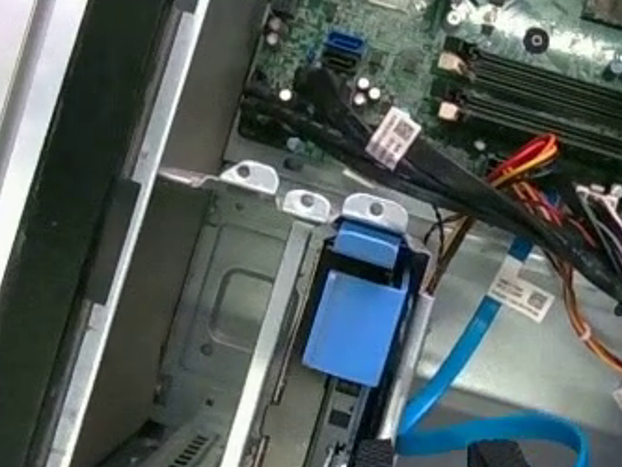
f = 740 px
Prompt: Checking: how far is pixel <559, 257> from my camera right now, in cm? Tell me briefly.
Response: The distance from the camera to pixel <559, 257> is 28.2 cm.

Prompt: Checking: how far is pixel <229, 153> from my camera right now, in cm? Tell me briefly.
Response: The distance from the camera to pixel <229, 153> is 35.0 cm.

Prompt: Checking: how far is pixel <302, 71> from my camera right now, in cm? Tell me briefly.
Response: The distance from the camera to pixel <302, 71> is 29.9 cm.

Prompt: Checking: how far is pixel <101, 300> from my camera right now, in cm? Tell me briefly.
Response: The distance from the camera to pixel <101, 300> is 19.2 cm.

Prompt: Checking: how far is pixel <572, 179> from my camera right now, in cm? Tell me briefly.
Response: The distance from the camera to pixel <572, 179> is 31.6 cm.

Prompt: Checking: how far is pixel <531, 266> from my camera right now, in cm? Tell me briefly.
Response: The distance from the camera to pixel <531, 266> is 29.1 cm.

